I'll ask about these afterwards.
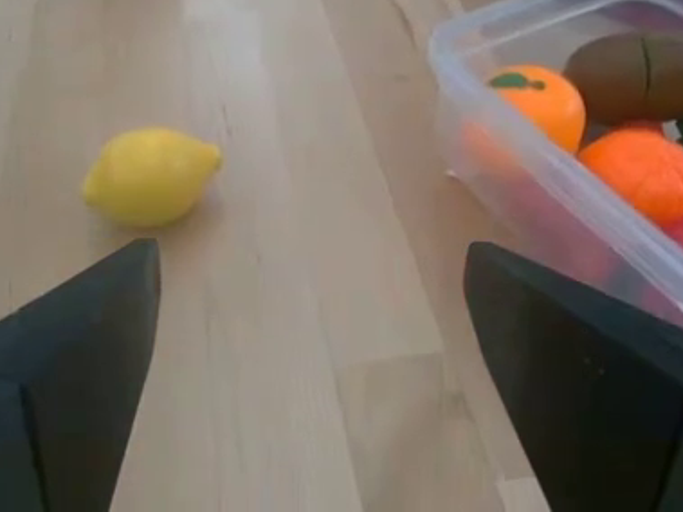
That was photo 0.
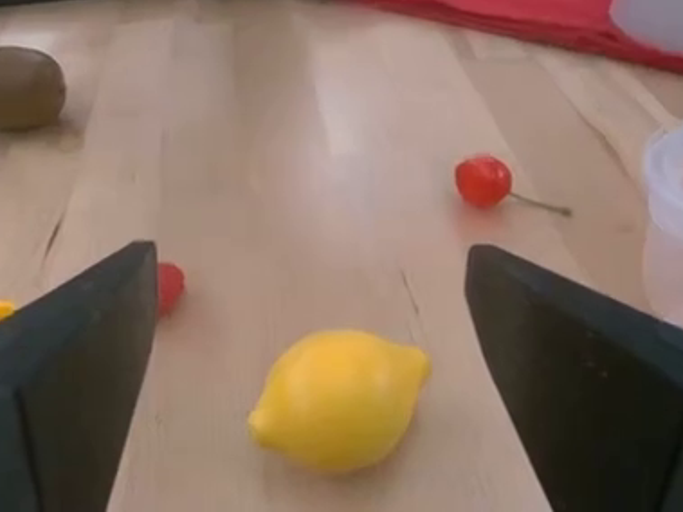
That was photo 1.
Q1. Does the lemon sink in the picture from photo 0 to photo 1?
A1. yes

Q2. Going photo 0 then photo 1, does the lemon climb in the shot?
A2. no

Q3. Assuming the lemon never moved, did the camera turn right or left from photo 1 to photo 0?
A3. right

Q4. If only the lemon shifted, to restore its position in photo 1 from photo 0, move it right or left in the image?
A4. right

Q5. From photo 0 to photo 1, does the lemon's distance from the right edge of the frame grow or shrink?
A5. shrink

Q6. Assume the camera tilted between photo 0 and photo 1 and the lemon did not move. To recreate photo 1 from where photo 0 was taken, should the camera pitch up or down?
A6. up

